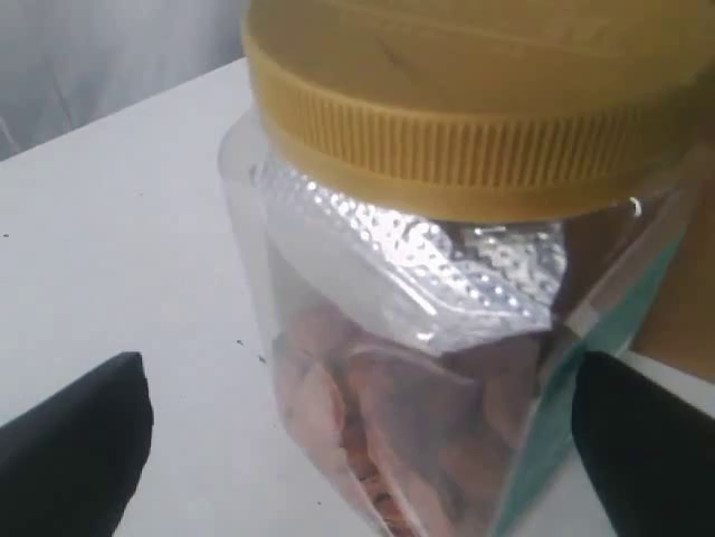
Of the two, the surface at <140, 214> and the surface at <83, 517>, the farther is the surface at <140, 214>.
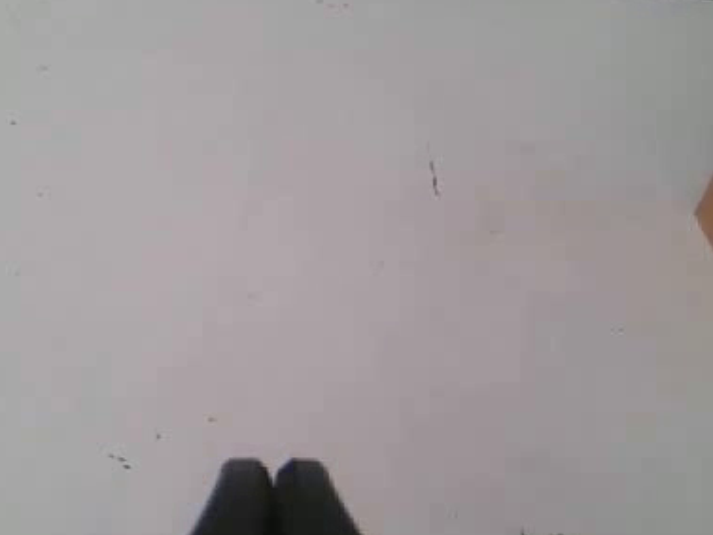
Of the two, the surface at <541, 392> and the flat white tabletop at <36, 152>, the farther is the flat white tabletop at <36, 152>.
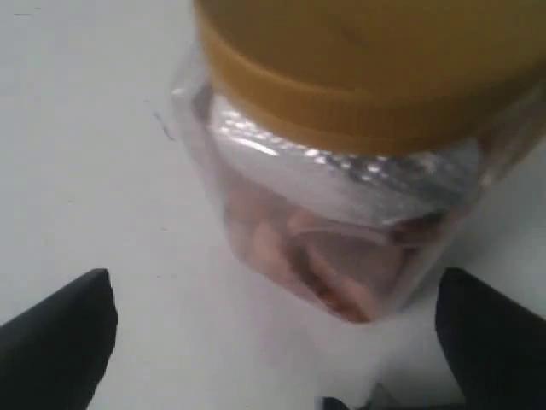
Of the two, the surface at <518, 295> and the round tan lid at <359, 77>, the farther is the surface at <518, 295>.
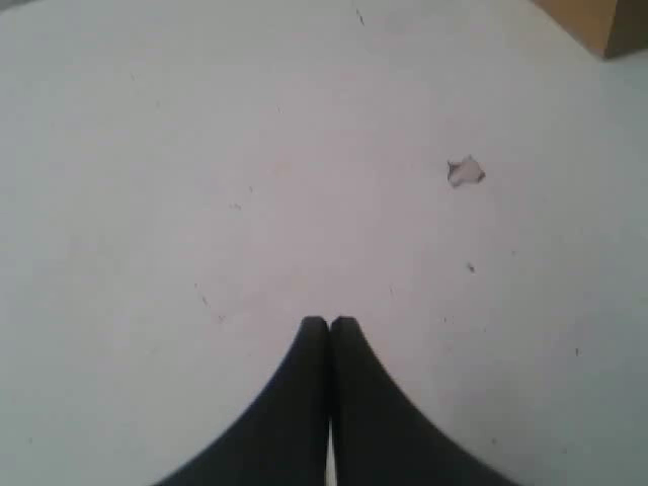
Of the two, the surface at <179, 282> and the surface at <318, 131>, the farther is the surface at <318, 131>.
